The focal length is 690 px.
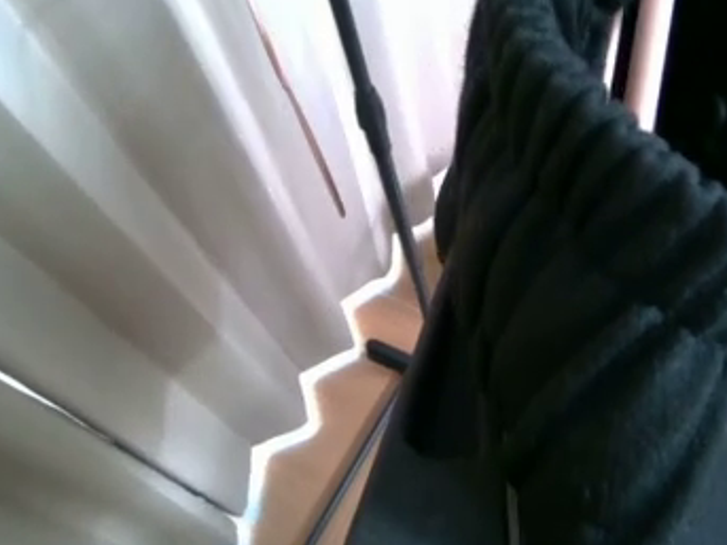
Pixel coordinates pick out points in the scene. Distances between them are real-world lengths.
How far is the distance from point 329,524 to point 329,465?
0.121 metres

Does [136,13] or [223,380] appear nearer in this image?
[136,13]

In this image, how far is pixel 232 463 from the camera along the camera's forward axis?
1.366 m

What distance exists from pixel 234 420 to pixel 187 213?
1.580 ft

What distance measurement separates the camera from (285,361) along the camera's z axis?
54.24 inches

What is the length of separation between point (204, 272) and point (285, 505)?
2.005 feet

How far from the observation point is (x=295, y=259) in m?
1.264

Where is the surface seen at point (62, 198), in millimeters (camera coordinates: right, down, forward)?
(-324, -82, 826)

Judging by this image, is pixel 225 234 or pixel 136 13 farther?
pixel 225 234

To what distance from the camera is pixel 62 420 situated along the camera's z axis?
962 mm

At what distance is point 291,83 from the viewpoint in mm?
1056

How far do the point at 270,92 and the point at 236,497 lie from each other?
31.40 inches

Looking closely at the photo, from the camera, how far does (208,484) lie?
130.1 centimetres

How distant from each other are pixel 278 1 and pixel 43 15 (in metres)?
0.335

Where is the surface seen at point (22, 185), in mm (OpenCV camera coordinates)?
(-346, -90, 783)

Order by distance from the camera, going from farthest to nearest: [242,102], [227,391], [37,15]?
[227,391] → [242,102] → [37,15]

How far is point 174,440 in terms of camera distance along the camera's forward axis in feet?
3.860

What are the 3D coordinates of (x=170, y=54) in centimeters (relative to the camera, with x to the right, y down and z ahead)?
(-21.9, -25.5, 85.7)

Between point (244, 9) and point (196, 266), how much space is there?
1.188 feet

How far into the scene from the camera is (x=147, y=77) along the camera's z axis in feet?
2.770

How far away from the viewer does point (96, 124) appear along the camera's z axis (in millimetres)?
818

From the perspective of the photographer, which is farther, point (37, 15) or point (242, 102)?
point (242, 102)

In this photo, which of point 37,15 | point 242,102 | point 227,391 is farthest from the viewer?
point 227,391
